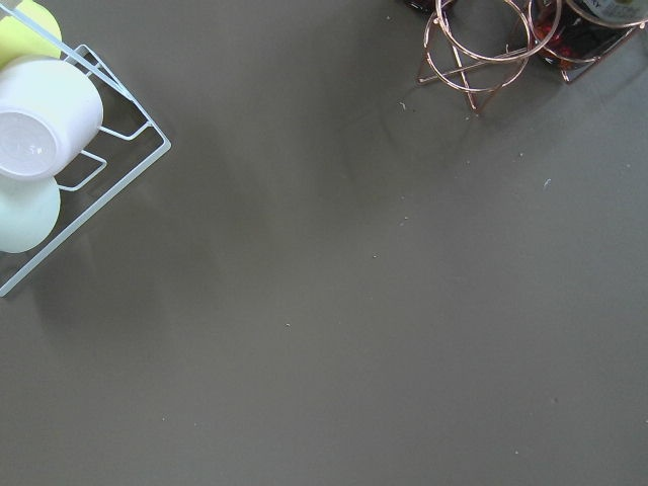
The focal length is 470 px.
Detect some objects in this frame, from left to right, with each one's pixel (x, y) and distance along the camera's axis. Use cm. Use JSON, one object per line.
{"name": "yellow cup", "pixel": [16, 39], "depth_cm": 33.9}
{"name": "white mug", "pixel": [29, 211], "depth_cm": 35.0}
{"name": "white mug", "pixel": [50, 110], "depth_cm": 30.7}
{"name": "white wire dish rack", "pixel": [129, 141], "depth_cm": 45.8}
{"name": "dark red glass bottle", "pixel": [576, 42], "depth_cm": 37.4}

